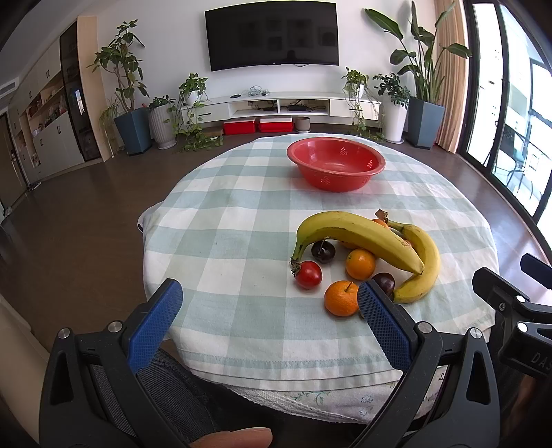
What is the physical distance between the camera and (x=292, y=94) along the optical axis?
6.126ft

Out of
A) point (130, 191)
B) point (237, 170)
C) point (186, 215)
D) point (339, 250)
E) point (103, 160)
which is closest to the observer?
point (339, 250)

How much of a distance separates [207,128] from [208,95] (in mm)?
392

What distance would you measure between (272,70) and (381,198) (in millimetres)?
2144

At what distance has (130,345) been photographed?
0.179 feet

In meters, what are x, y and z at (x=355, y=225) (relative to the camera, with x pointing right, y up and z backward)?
(0.099, -0.006, -0.232)

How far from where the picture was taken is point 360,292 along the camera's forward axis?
10.4 cm

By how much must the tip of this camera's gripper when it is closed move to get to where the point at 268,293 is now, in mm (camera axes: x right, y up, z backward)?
(0, -51, -110)

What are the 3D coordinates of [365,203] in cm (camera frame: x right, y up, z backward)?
(17.6, 3.1, -36.0)

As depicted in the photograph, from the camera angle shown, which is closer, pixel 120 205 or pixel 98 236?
pixel 98 236

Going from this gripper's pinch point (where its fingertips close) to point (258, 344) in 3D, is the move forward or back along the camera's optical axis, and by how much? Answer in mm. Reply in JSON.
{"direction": "forward", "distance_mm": 60}

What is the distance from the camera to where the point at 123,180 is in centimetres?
169.2

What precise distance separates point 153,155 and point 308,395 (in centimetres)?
246.9

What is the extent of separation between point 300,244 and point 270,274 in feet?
0.176

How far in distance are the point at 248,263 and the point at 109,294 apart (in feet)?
3.289

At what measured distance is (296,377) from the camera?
158 millimetres

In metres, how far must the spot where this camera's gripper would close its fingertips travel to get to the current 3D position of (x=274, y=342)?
0.108

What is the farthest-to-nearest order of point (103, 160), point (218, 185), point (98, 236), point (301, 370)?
point (103, 160)
point (98, 236)
point (218, 185)
point (301, 370)

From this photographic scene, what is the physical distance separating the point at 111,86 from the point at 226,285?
3.118 m

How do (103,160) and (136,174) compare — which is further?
(103,160)

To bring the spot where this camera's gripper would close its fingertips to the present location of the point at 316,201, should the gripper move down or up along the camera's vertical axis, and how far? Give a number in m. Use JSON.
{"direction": "up", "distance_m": 0.067}

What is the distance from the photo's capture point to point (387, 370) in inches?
5.73

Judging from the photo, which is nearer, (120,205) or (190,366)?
(190,366)

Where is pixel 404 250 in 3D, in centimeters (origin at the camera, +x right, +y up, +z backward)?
(15.2, -3.4, -20.2)

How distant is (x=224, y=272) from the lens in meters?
0.267

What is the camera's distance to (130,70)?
4.998ft

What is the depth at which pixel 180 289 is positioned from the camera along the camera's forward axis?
10.4cm
